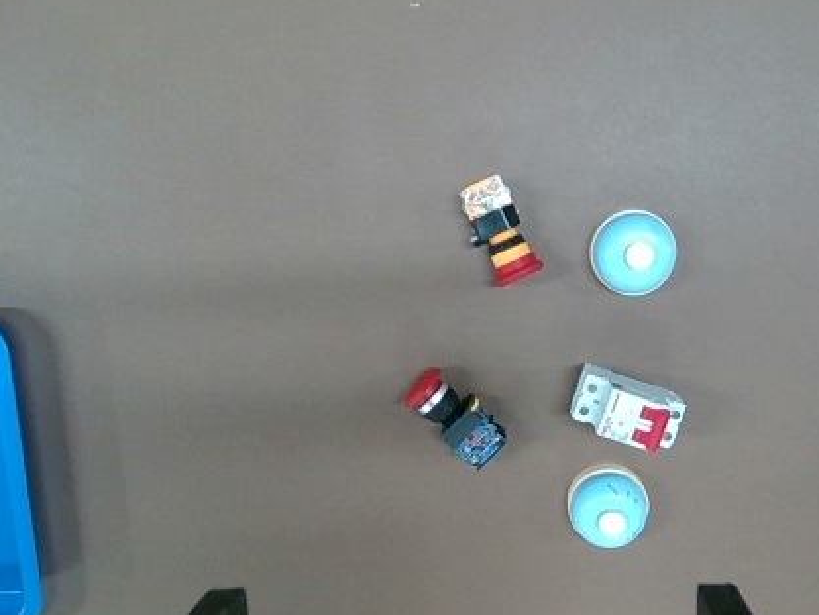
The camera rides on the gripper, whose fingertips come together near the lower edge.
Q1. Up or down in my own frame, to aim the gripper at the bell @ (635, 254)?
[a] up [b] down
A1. [a]

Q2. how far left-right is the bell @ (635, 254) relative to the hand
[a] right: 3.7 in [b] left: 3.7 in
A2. [a]

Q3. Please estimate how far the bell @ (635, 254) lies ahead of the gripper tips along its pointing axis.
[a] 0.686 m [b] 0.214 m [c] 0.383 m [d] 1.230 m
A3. [c]

